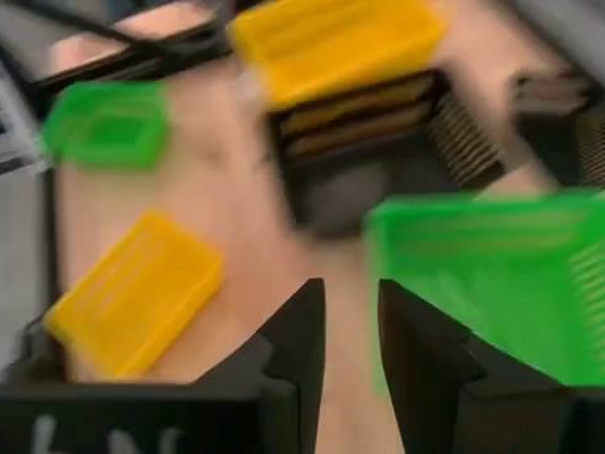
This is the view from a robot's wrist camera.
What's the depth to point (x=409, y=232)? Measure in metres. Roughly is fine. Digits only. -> 0.27
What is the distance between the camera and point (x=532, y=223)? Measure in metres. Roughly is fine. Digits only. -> 0.26
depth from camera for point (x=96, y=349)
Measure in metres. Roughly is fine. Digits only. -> 0.42
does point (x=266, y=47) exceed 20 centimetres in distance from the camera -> yes
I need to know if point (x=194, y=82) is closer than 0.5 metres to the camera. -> no
